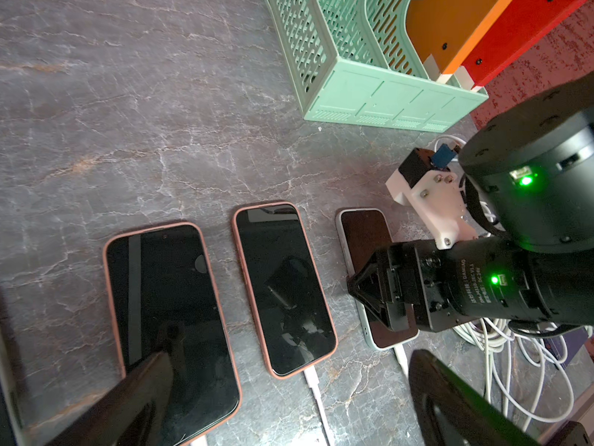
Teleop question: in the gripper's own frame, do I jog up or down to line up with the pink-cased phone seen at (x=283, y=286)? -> down
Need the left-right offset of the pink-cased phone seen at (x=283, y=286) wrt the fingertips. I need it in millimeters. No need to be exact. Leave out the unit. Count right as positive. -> -6
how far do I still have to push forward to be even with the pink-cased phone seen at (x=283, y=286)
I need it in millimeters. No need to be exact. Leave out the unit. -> 129
